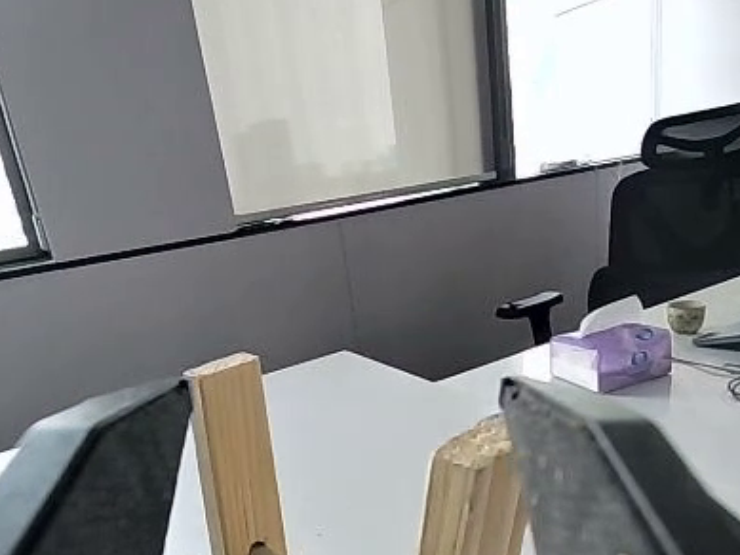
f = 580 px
distance camera the office chair at 699,221
[m] Answer in JSON.
Answer:
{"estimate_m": 1.694}
distance camera the spot at 522,363
[m] Answer in JSON.
Answer:
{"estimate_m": 0.882}
distance camera the spot at 86,268
[m] Answer in JSON.
Answer:
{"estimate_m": 1.379}
distance camera the spot at 586,481
[m] Answer in JSON.
Answer:
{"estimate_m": 0.073}
distance camera the spot at 252,438
[m] Answer in JSON.
Answer:
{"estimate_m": 0.195}
distance camera the spot at 529,421
[m] Answer in JSON.
Answer:
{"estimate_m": 0.095}
how much farther is the spot at 73,128 compared to the spot at 605,310
[m] Answer in JSON.
Answer:
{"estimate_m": 0.625}
